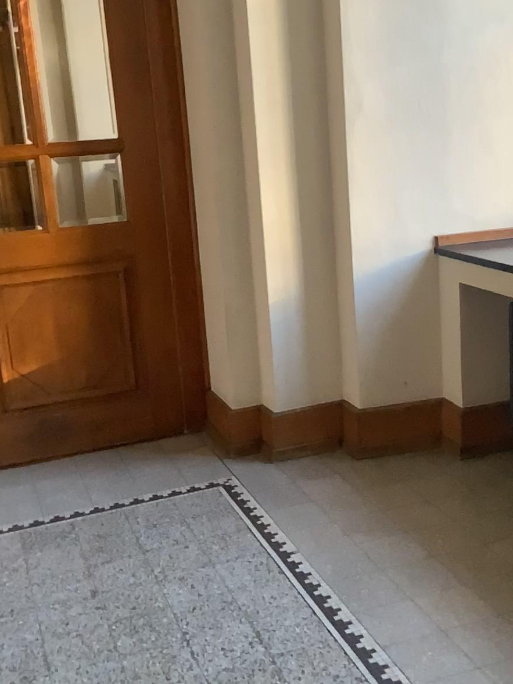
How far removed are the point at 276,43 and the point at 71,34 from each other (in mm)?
915

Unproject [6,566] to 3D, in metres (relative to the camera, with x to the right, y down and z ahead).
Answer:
(-0.88, 0.79, 3.35)

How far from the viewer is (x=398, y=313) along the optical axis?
4024mm

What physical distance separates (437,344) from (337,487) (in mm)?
788

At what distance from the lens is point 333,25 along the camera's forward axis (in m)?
3.72

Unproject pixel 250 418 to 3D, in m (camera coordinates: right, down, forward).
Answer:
(-0.03, 0.34, 4.20)

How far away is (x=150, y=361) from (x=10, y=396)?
0.66 metres

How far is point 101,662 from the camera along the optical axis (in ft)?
8.97

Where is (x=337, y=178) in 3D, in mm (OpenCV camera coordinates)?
(338, -682, 3845)

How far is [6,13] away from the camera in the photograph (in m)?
3.88

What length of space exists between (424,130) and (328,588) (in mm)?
1918

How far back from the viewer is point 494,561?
10.2 ft

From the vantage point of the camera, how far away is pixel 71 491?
156 inches

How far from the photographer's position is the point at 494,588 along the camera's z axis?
2960 mm

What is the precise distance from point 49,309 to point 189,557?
1478 millimetres

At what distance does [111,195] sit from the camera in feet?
13.9

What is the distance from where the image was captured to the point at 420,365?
4.12 metres

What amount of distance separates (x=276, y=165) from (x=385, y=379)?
105 cm
